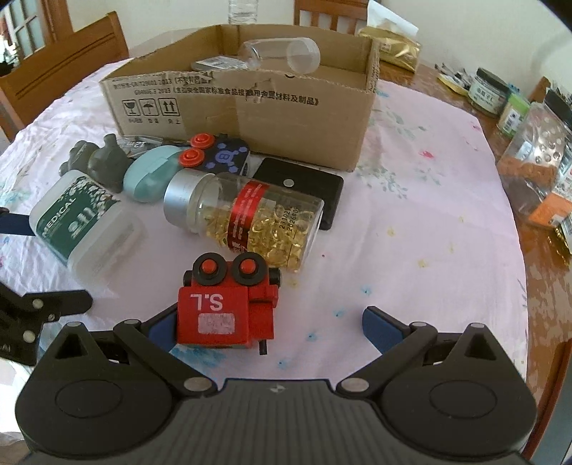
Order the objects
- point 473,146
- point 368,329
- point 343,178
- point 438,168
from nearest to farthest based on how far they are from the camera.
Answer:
point 368,329 < point 343,178 < point 438,168 < point 473,146

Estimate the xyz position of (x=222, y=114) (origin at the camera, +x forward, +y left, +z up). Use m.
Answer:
(0.189, 0.044, 0.104)

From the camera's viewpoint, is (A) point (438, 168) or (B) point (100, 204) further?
(A) point (438, 168)

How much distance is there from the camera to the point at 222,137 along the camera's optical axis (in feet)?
0.649

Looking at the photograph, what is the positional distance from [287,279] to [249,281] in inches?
1.70

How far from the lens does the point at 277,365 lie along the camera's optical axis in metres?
0.135

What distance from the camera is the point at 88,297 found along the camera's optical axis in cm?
14.1

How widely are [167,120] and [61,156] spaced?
169 millimetres

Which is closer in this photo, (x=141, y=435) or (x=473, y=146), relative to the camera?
(x=141, y=435)

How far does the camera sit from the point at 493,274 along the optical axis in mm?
165

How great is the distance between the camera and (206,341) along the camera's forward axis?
0.114 m

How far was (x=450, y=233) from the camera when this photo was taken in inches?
7.25

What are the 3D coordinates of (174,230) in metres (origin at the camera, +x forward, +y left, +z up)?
(0.179, 0.074, 0.011)

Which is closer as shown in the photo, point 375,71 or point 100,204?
point 100,204

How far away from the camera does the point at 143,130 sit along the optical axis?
0.731 feet

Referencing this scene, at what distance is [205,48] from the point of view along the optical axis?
309 mm

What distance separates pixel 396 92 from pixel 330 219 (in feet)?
0.934

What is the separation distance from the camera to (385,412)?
1.75 inches

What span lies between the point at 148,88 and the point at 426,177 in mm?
263

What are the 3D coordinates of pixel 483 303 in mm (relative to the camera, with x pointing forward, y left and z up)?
(152, -154, -43)

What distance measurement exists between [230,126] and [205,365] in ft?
0.573

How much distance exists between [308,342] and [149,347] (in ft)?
0.310

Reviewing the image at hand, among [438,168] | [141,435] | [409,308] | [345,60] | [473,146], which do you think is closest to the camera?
[141,435]
